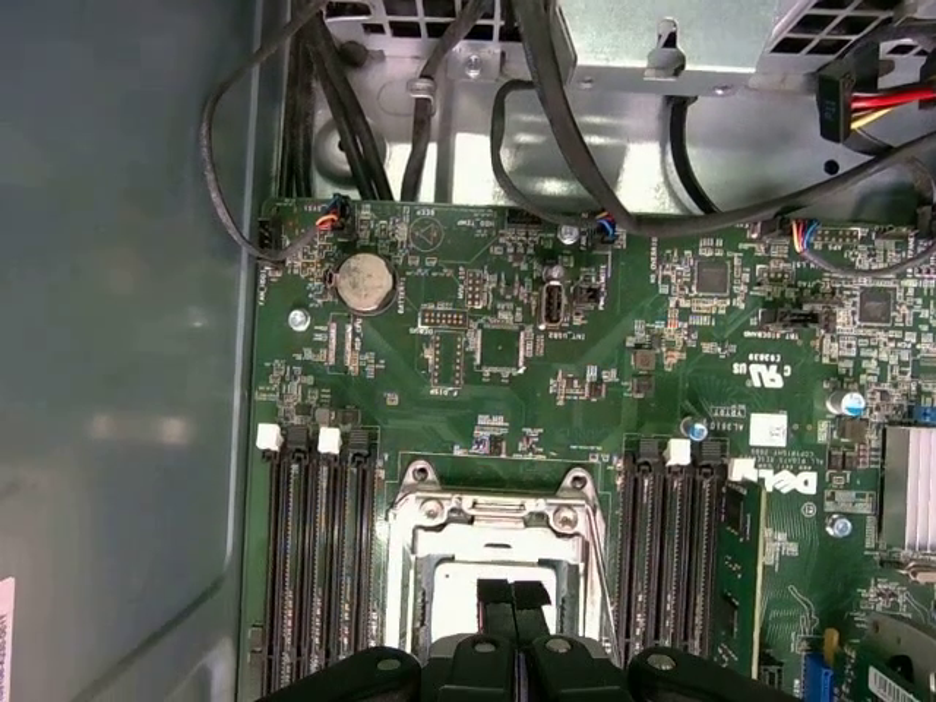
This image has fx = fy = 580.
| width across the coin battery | 20 mm |
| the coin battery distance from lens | 201 mm |
